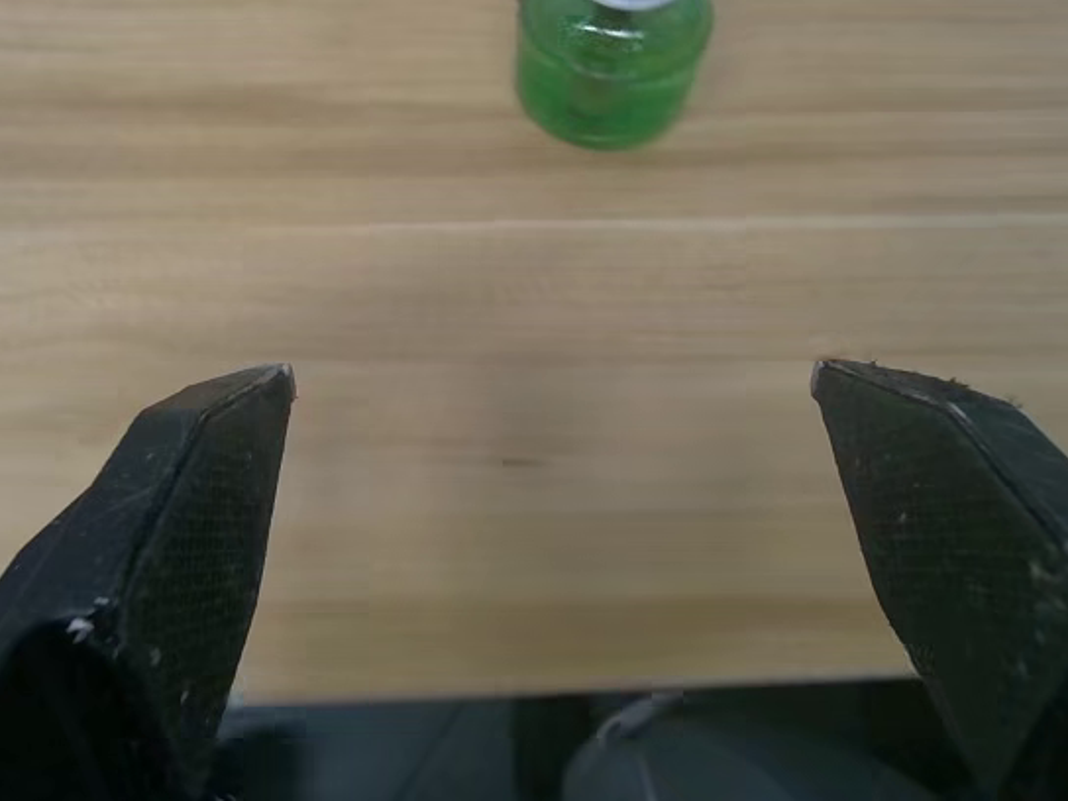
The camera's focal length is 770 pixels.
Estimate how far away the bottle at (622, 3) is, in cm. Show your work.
Physical size: about 4.1 cm
Edges: (519, 3), (709, 3)
Size in pixels = 709 - 519 = 190 px
Depth = focal length * physical size / size in pixels = 770 * 4.1 / 190 = 16.6 cm
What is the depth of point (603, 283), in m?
0.17
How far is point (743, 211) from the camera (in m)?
0.18
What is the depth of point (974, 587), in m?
0.07
